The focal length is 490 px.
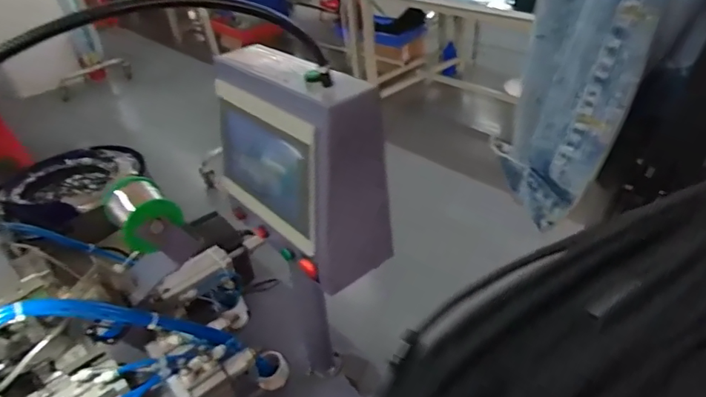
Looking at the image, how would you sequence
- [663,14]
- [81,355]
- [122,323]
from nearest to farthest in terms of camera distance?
[663,14] → [122,323] → [81,355]

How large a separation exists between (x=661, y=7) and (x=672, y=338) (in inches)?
14.94

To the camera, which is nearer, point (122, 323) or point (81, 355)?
point (122, 323)

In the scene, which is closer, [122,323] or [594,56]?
[594,56]

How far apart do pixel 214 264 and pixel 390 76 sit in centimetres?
201.5

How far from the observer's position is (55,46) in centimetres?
240.0

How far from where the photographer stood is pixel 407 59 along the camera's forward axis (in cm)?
285.6

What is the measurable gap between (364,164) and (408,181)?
245 millimetres

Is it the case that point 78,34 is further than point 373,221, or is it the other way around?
point 78,34

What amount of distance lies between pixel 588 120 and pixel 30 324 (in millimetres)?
658

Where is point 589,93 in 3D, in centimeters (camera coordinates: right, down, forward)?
(23.4, -10.4, 47.9)

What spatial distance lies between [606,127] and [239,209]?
43.6 centimetres

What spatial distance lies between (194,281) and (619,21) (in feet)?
2.062

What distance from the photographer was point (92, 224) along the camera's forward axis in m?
0.853

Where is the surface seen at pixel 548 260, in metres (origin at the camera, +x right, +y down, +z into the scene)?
(0.080, 0.025, 0.200)

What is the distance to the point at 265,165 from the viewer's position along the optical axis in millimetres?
552

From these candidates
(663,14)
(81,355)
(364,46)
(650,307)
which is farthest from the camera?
(364,46)

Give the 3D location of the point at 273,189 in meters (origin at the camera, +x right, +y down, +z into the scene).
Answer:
(-0.087, -0.011, 0.539)

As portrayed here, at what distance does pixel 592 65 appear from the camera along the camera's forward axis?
1.544 ft

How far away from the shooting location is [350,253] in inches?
21.57

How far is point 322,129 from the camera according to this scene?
0.448 m

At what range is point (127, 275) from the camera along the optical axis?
61.8cm

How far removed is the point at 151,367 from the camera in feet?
2.006
